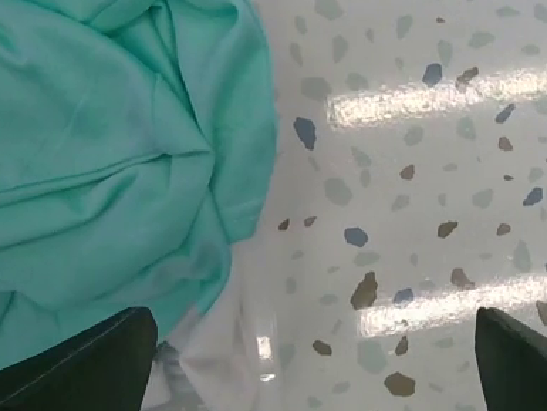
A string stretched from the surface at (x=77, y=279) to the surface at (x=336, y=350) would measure 17.2 cm.
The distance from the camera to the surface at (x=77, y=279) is 25.7 cm.
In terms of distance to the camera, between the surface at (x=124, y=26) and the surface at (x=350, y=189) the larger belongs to the surface at (x=350, y=189).
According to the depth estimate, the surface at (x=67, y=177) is 24.9 cm from the camera.
